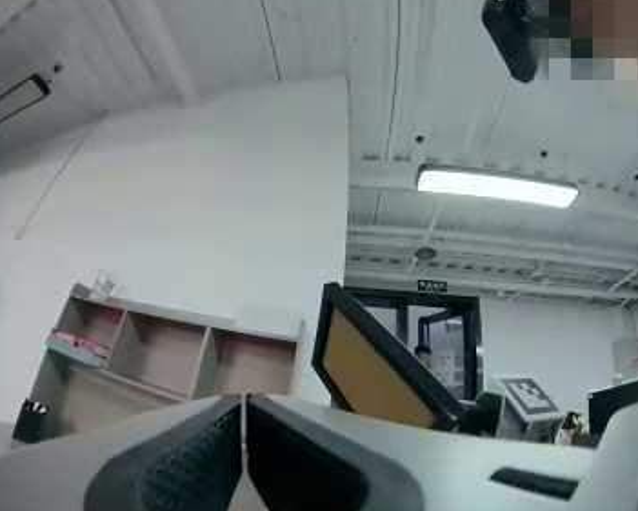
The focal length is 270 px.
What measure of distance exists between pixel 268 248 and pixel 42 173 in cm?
196.5

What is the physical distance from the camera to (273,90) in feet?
4.93

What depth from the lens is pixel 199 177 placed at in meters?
1.15

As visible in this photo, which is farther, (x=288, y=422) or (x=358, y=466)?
(x=288, y=422)

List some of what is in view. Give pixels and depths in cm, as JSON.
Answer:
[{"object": "shelf", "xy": [144, 351], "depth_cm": 75.0}]

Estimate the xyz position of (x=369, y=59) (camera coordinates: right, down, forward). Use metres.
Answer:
(0.345, -1.123, 1.450)

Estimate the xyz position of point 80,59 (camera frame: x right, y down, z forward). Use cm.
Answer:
(-151.9, -142.0, 119.2)

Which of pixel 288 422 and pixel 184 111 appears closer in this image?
pixel 288 422

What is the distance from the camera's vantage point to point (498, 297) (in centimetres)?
346.8

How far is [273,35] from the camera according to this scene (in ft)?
4.31

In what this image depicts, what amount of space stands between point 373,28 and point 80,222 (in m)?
1.89

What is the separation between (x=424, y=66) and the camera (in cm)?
147.2

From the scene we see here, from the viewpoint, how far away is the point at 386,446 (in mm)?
70

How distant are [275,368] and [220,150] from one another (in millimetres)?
1047

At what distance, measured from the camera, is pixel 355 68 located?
1.50m

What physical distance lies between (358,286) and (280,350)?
262.0 centimetres

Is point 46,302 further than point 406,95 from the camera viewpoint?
No

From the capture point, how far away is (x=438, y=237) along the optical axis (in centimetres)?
265.7
